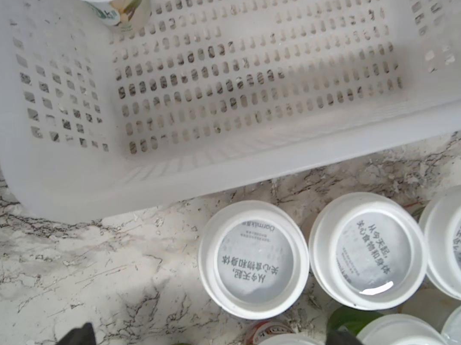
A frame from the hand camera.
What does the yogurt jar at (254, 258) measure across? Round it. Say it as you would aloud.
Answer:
Three inches
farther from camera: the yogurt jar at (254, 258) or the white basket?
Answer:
The white basket
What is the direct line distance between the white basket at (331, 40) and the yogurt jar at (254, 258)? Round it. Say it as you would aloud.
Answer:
Eight inches
